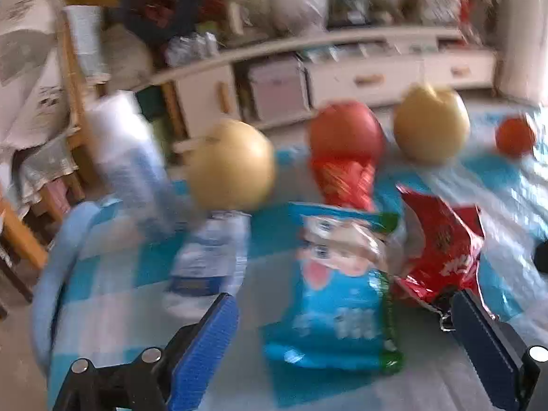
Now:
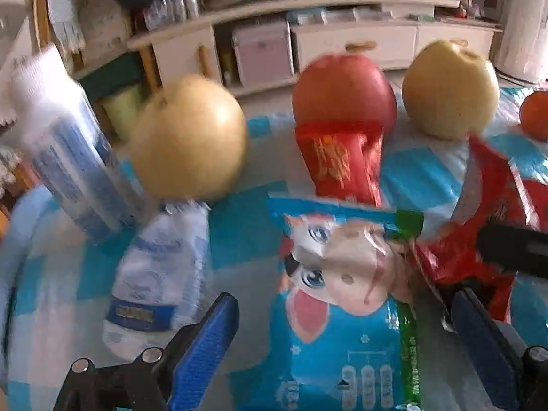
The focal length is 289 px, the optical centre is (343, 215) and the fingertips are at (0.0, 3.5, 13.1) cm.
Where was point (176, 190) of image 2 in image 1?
[222, 203]
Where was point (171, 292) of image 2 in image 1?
[222, 268]
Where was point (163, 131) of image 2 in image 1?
[212, 160]
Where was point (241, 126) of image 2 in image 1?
[271, 157]
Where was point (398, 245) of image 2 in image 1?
[381, 235]
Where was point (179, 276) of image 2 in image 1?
[228, 259]
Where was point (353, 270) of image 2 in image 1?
[348, 249]
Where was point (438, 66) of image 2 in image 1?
[417, 107]
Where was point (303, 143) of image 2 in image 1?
[315, 169]
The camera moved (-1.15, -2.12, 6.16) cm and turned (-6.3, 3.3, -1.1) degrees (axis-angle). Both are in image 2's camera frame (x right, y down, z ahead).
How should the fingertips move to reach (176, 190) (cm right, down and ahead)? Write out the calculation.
In image 1: (222, 203)
Lens distortion: too large to triangulate
Estimated depth ≈ 14.7 cm
Right of the camera ≈ -9.7 cm
Down from the camera ≈ -1.4 cm
From the fingertips = (right, down, depth) - fingertips = (-9.7, -1.4, 14.7) - (0.0, 3.5, 13.1) = (-9.7, -4.9, 1.6) cm
Would closing now pinch that exact spot? no
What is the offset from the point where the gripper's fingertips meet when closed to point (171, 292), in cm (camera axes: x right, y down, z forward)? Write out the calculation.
In image 1: (222, 268)
Lens distortion: too large to triangulate
Estimated depth ≈ 11.3 cm
Right of the camera ≈ -8.0 cm
Down from the camera ≈ 3.5 cm
From the fingertips = (right, down, depth) - fingertips = (-8.0, 3.5, 11.3) - (0.0, 3.5, 13.1) = (-8.0, 0.0, -1.8) cm
Would closing now pinch that exact spot? no
